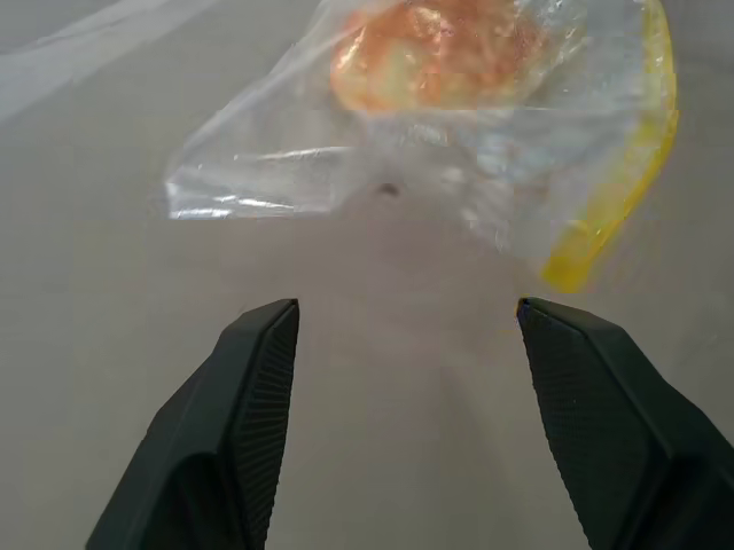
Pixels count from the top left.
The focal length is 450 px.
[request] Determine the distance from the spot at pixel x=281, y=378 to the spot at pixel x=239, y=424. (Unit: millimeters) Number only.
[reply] 21
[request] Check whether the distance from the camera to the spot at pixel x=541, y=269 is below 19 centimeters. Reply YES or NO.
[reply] YES.
